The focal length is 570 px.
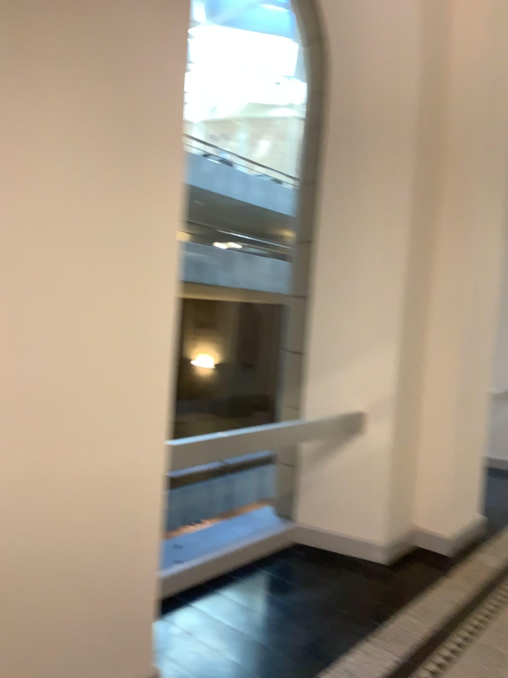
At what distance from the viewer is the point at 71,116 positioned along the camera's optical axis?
70.8 inches

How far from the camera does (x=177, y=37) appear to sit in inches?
82.0

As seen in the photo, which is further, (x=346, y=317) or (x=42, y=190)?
(x=346, y=317)

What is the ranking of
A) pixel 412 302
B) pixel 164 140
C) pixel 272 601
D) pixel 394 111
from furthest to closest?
pixel 412 302
pixel 394 111
pixel 272 601
pixel 164 140

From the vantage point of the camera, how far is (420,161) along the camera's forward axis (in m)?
3.75

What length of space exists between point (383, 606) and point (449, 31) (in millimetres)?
3747

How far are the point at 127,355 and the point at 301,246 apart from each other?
7.31 feet

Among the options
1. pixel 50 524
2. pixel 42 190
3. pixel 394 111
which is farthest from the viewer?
pixel 394 111

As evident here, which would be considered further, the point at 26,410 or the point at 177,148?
the point at 177,148

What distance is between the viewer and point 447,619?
2994mm

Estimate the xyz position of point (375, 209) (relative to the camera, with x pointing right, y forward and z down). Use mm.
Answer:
(798, 3744, -844)

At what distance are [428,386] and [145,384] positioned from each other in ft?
8.25

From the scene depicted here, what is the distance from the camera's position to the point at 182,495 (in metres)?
4.01

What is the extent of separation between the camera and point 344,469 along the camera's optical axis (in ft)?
12.6

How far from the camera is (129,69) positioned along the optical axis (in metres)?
1.95

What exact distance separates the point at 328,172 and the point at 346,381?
1429mm

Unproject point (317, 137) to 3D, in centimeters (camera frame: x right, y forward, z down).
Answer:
(43, 388, -136)

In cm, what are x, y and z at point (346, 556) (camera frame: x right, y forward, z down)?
(60, 371, 144)

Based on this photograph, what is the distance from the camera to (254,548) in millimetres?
3512

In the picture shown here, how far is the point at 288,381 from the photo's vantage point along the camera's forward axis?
4.06 m

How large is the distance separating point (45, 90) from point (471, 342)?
3.15 meters

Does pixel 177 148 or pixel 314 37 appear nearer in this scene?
pixel 177 148

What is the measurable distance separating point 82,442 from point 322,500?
236cm
